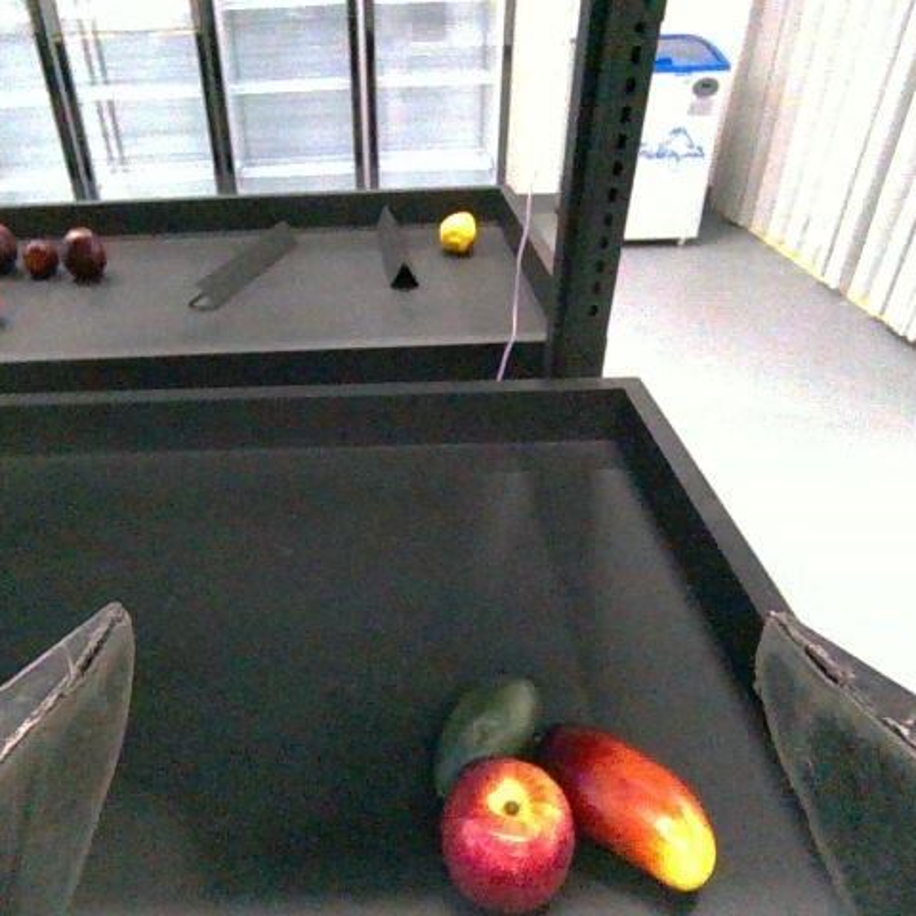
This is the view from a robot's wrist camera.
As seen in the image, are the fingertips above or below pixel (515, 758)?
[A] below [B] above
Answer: [B] above
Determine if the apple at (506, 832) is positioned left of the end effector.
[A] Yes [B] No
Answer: [B] No
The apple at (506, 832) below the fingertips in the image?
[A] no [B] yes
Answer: [B] yes
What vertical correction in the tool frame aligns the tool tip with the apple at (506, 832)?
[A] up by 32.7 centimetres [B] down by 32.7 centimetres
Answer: [B] down by 32.7 centimetres
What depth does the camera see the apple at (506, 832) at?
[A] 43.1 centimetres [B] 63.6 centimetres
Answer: [A] 43.1 centimetres
